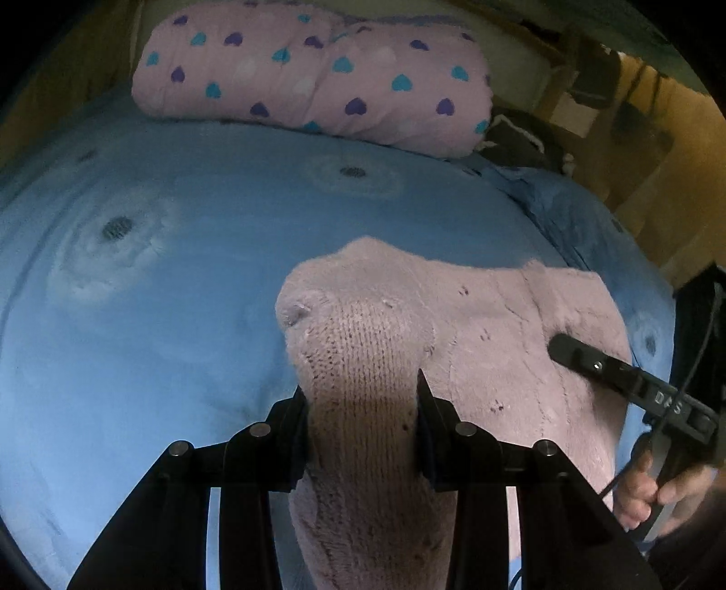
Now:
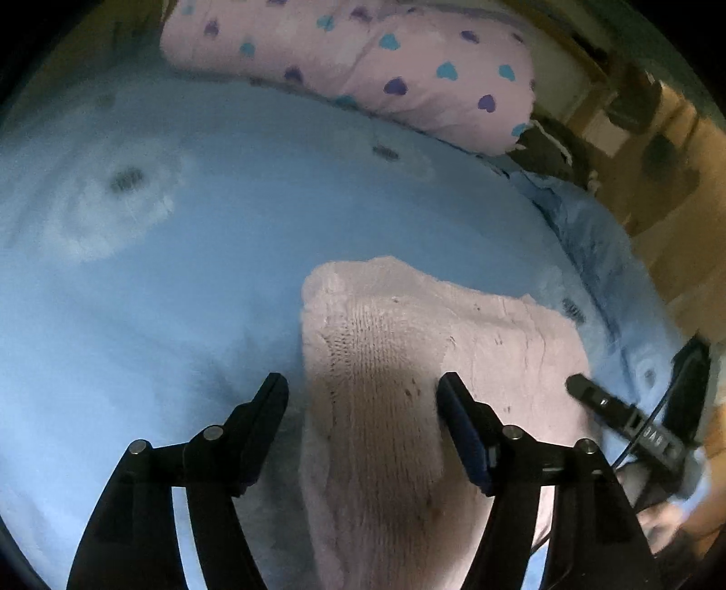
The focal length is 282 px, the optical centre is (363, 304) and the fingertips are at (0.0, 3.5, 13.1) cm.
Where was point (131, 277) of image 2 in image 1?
[132, 313]
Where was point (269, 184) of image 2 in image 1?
[246, 217]
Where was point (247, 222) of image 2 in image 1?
[229, 255]
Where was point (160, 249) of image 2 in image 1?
[155, 287]
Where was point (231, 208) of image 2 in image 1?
[213, 244]
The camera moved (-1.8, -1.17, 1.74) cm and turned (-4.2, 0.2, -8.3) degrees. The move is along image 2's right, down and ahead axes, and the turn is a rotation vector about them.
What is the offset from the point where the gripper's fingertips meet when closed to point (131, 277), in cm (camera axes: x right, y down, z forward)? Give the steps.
In image 1: (132, 313)
Lens distortion: noticeable, but triangulation still works here
With the camera's turn undone = (132, 313) rotated by (4.2, -0.2, 8.3) degrees = (132, 259)
Shift in y = 259 - 277 = -18 px
Pixels from centre = 259 - 304 = -45 px
Depth = (focal length * move down - pixels from centre * move ahead) / shift = (282 * (-1.17) - (-45) * 1.74) / (-18) = (-329.94 - (-78.3)) / (-18) = -251.64 / (-18) = 14.0 cm
Right of the camera ≈ -15.6 cm
Down from the camera ≈ -1.8 cm
Offset = (right, down, depth) - fingertips = (-15.6, -1.8, 14.0) - (0.0, 3.5, 13.1) = (-15.6, -5.3, 0.9) cm
Between the fingers? no
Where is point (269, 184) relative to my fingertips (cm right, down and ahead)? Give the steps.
In image 1: (246, 217)
Lens distortion: too large to triangulate
Depth ≈ 24.4 cm
Right of the camera ≈ -9.2 cm
Down from the camera ≈ -11.7 cm
Offset = (right, down, depth) - fingertips = (-9.2, -11.7, 24.4) - (0.0, 3.5, 13.1) = (-9.2, -15.2, 11.3) cm
Between the fingers? no
